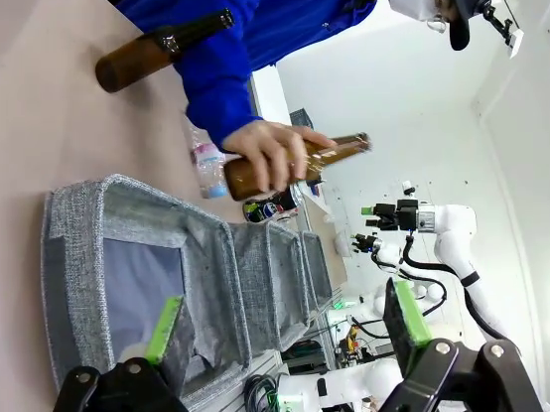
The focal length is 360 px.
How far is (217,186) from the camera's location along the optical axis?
651mm

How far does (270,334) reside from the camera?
1.761ft

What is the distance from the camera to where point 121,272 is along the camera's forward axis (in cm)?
37.0

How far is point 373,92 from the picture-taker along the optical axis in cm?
296.1

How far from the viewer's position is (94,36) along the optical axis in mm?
419

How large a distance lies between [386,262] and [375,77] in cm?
157.9

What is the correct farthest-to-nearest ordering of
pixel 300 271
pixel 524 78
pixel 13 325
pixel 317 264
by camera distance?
1. pixel 524 78
2. pixel 317 264
3. pixel 300 271
4. pixel 13 325

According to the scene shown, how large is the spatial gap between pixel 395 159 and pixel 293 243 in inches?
116.05

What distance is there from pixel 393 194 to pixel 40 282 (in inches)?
136.36

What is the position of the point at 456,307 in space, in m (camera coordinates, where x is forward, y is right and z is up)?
(3.088, 1.751, -0.986)

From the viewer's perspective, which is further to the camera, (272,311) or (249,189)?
(272,311)

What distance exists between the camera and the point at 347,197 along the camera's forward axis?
3.59 m

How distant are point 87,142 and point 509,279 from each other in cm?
364.8

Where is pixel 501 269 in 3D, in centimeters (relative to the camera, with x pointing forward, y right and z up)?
(296.2, 219.0, -62.1)

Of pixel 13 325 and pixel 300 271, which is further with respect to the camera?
pixel 300 271

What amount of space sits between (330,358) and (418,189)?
6.879 ft

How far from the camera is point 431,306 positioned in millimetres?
1920

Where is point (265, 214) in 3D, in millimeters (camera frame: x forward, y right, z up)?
(808, -21, -20)

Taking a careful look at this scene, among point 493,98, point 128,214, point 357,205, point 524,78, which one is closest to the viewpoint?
point 128,214

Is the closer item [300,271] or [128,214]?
[128,214]

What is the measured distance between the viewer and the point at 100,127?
40.4 cm

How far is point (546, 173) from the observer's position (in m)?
2.18

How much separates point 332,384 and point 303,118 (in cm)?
171.3
